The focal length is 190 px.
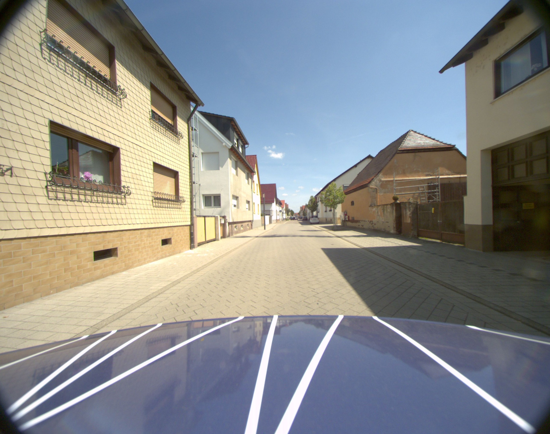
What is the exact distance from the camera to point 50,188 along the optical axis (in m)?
4.03

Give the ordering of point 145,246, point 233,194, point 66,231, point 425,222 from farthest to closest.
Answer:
1. point 233,194
2. point 425,222
3. point 145,246
4. point 66,231

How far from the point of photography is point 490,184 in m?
6.79

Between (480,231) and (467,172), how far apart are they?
225 centimetres

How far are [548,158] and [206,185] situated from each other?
16037mm

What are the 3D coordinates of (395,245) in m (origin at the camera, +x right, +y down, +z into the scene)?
(5.78, 1.26, 9.31)

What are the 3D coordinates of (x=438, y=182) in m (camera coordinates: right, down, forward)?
(13.84, -3.15, 16.49)

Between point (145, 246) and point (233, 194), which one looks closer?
point (145, 246)

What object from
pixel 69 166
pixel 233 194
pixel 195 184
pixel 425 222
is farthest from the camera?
pixel 233 194

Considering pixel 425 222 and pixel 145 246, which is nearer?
pixel 145 246

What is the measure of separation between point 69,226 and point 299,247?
7978 mm

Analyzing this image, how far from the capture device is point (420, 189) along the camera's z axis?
16.6 m

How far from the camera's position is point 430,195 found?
16507mm

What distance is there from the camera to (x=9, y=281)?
132 inches

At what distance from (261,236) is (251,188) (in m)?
8.60

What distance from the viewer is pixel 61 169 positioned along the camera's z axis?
455 centimetres

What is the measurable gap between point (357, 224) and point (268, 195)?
2920 cm

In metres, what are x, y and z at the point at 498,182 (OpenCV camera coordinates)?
(7.67, -1.26, 6.65)

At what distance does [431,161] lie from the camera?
16480mm

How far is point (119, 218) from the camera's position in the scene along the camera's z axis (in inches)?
215

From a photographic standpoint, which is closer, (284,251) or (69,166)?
(69,166)

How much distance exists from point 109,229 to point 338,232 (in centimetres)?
1541

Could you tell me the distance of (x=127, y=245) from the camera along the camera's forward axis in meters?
5.74
